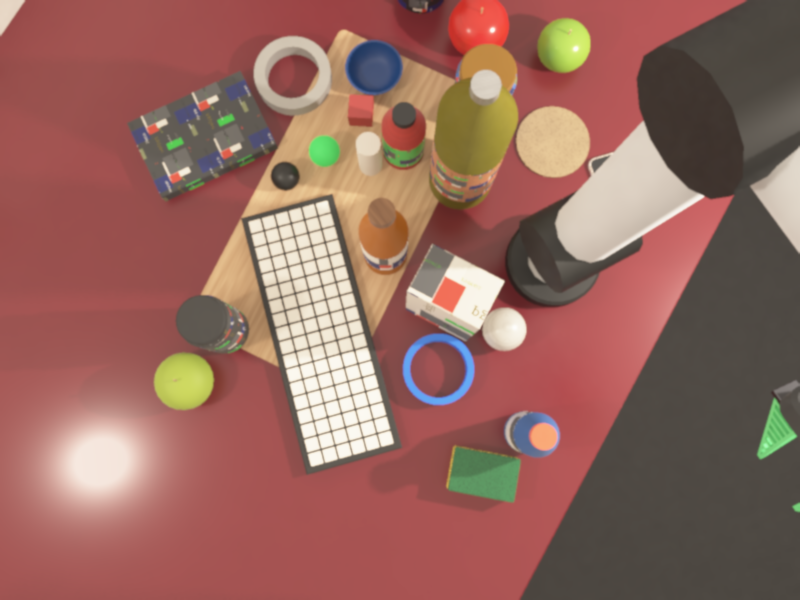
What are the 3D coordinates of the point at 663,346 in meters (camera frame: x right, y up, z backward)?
(0.662, -0.117, -1.852)

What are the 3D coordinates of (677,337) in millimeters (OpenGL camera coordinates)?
(699, -94, -1855)

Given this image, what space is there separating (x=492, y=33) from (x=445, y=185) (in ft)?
0.746

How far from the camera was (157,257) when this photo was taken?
3.334 ft

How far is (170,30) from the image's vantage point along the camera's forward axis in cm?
106.1

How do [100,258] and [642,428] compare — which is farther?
[642,428]

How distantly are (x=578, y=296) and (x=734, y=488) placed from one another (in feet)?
3.663

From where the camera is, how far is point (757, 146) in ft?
1.272

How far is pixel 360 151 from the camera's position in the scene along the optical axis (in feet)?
3.112

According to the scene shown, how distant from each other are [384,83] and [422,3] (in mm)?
121

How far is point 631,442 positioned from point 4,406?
1396 millimetres

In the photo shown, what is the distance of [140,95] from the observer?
3.438 feet

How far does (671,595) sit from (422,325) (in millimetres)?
1196

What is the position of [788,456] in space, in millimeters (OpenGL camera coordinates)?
(957, -386, -1815)

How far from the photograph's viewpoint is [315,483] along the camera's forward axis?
97.5 cm

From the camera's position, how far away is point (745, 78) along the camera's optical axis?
0.379 m

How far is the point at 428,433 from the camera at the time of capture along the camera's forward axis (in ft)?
3.229

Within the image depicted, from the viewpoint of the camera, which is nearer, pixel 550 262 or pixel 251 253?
pixel 550 262

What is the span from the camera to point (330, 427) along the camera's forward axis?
97.1 cm

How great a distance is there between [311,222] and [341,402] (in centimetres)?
24.7

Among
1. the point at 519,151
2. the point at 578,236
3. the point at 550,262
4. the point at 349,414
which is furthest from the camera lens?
the point at 519,151

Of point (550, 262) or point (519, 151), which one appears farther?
point (519, 151)

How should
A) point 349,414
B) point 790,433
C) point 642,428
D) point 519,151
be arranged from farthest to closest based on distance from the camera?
point 642,428
point 519,151
point 349,414
point 790,433
